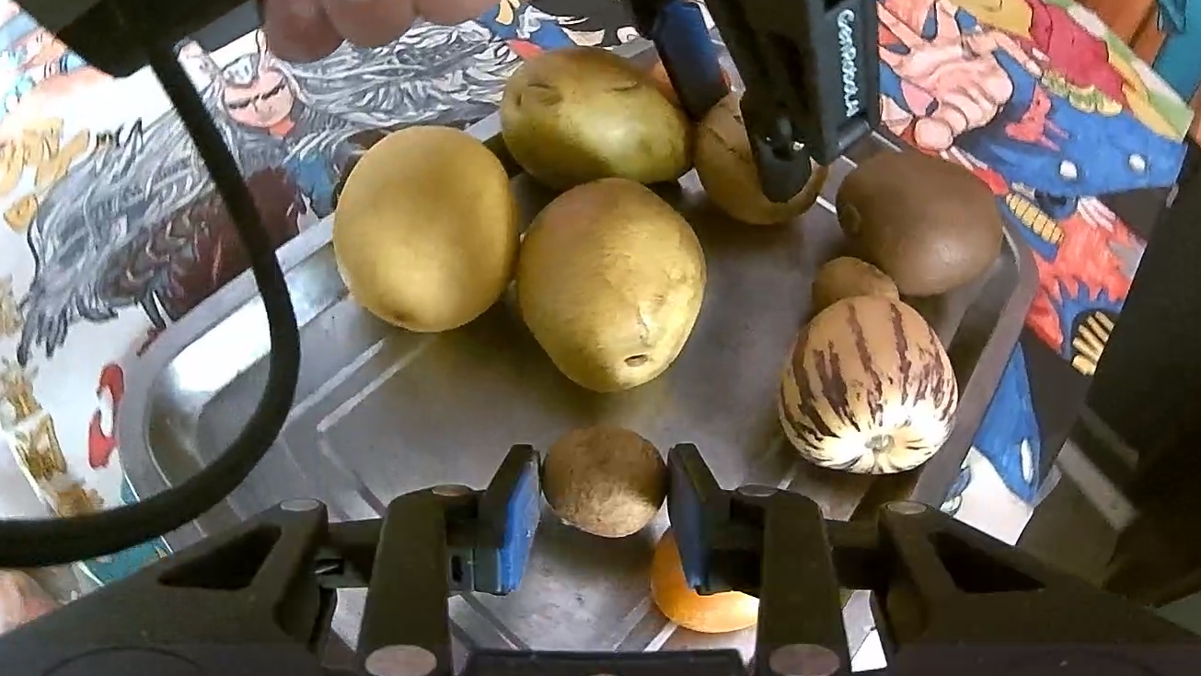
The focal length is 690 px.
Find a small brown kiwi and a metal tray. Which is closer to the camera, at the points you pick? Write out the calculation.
Small brown kiwi: pixel (604, 476), depth ~ 13.0 cm
Metal tray: pixel (394, 410), depth ~ 18.7 cm
Comparison: 13.0 < 18.7
Closer: small brown kiwi
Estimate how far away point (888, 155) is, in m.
0.228
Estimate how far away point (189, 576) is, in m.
0.067
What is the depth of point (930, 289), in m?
0.216
